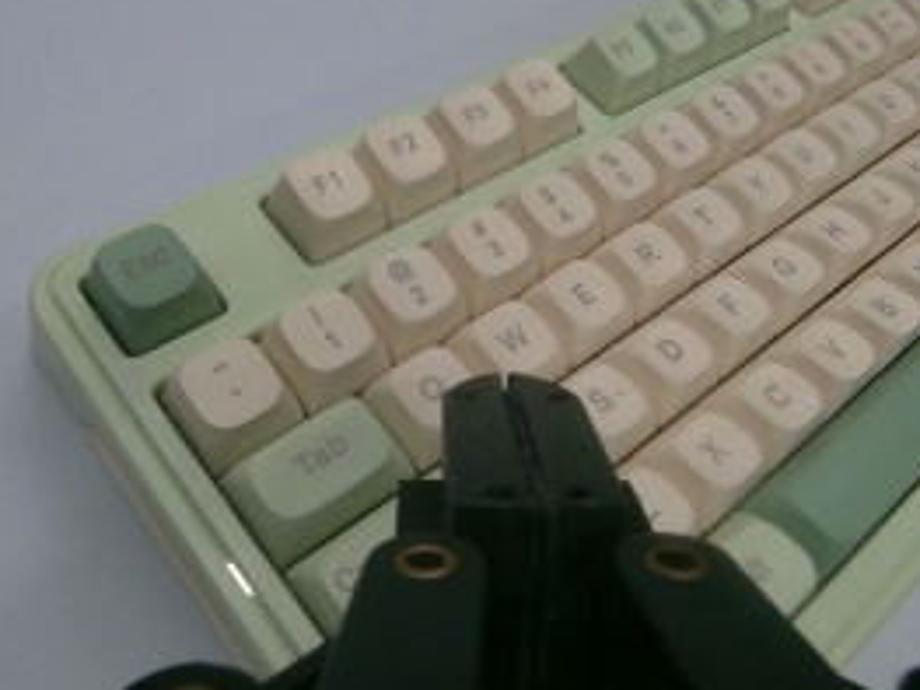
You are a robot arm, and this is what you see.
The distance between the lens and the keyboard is 16.8 centimetres.
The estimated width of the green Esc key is 1.8 centimetres.
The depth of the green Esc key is 12.9 centimetres.
